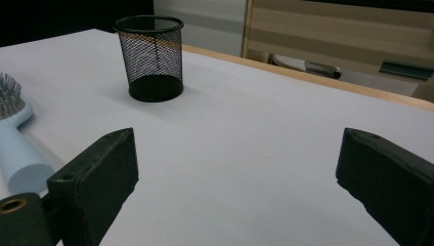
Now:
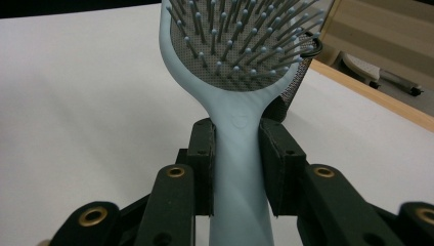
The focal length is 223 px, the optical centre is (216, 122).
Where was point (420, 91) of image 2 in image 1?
[340, 73]
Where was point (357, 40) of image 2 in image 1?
[275, 40]
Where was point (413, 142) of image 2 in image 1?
[287, 89]
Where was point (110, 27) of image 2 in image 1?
[18, 57]
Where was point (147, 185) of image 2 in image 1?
[49, 157]
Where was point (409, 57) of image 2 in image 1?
[317, 46]
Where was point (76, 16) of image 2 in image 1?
out of view
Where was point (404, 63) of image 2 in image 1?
[315, 51]
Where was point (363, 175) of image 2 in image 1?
[244, 115]
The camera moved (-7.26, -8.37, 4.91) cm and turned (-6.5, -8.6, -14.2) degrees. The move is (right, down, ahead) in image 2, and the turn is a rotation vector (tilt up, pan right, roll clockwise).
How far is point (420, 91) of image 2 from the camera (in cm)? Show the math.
In image 1: (340, 73)
Lens distortion: small
Corrected for the turn = (340, 73) rotated by (6.5, 8.6, 14.2) degrees = (405, 80)
Parallax in x = 405 - 420 = -15 px
Pixels from centre = 405 - 216 = 189 px
Depth = (focal length × move right - pixels from centre × move ahead) / parallax = (223 × (-7.26) - 189 × 4.91) / (-15) = (-1618.98 - 927.99) / (-15) = -2546.97 / (-15) = 169.8 cm
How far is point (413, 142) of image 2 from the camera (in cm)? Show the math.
In image 1: (287, 89)
Lens distortion: small
Corrected for the turn = (287, 89) rotated by (6.5, 8.6, 14.2) degrees = (338, 84)
Parallax in x = 338 - 413 = -75 px
Pixels from centre = 338 - 216 = 122 px
Depth = (focal length × move right - pixels from centre × move ahead) / parallax = (223 × (-7.26) - 122 × 4.91) / (-75) = (-1618.98 - 599.02) / (-75) = -2218 / (-75) = 29.6 cm
